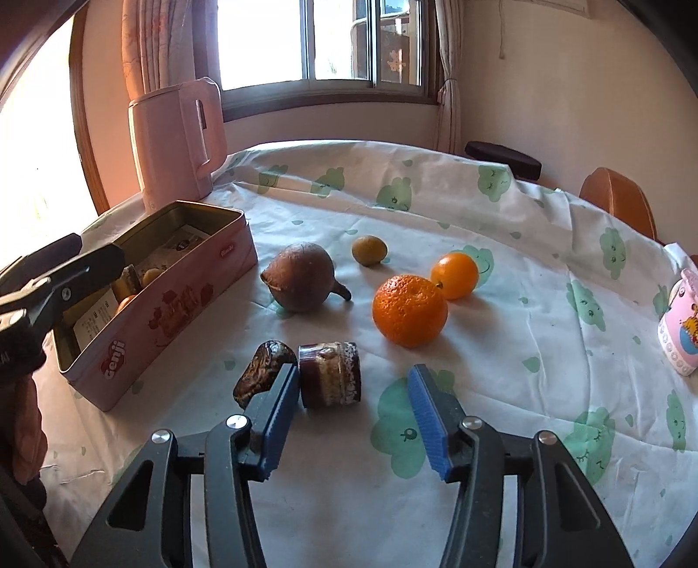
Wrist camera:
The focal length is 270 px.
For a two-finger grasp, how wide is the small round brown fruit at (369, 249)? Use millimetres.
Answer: 29 mm
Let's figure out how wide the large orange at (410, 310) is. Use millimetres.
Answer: 45 mm
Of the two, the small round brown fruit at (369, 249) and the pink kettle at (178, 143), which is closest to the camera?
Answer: The small round brown fruit
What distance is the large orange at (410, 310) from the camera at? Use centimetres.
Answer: 14.7 cm
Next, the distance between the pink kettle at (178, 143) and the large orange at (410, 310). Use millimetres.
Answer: 421 mm
